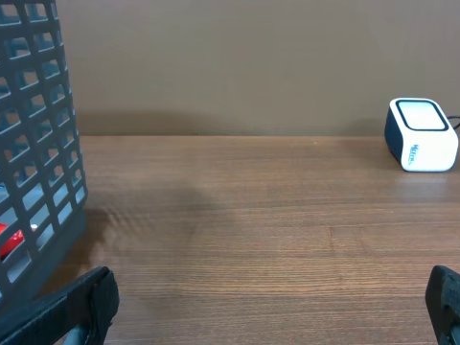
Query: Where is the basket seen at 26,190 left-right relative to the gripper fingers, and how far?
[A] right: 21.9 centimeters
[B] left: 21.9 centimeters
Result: B
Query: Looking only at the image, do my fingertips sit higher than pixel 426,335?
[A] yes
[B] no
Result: A
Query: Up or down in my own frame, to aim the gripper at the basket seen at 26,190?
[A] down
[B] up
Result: A
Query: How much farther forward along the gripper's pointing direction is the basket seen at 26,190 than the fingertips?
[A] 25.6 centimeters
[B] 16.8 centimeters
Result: B
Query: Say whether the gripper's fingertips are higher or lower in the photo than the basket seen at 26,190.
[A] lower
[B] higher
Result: A
